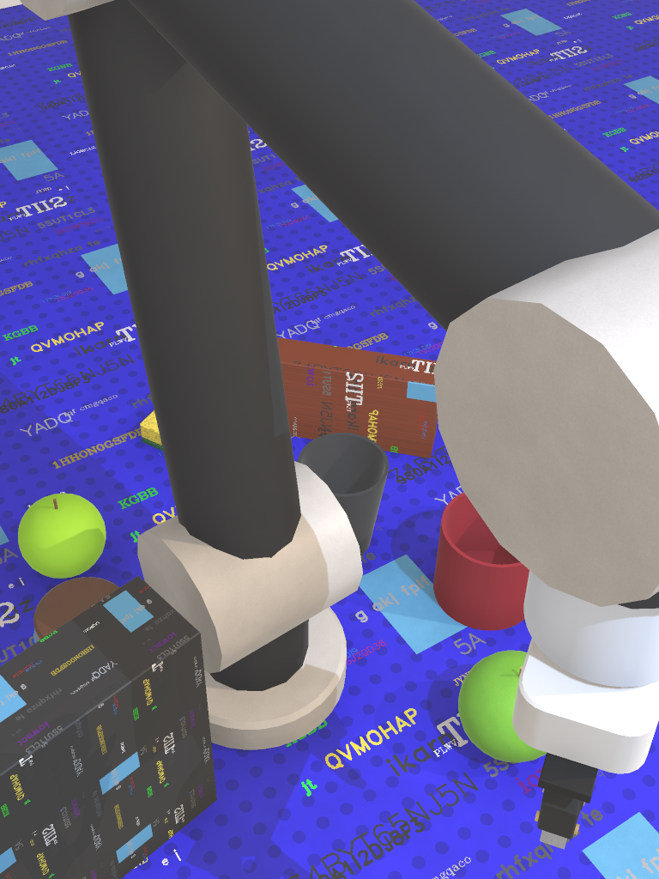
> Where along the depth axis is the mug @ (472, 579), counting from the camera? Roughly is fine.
About 883 millimeters
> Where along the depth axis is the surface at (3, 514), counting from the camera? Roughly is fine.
About 1005 millimeters
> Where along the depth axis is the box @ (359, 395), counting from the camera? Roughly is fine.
About 1032 millimeters
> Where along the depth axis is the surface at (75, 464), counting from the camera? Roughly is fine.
About 1052 millimeters
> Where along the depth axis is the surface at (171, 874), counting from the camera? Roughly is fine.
About 765 millimeters
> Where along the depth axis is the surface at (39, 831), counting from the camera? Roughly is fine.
About 655 millimeters
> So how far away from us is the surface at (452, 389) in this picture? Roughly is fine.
About 392 millimeters
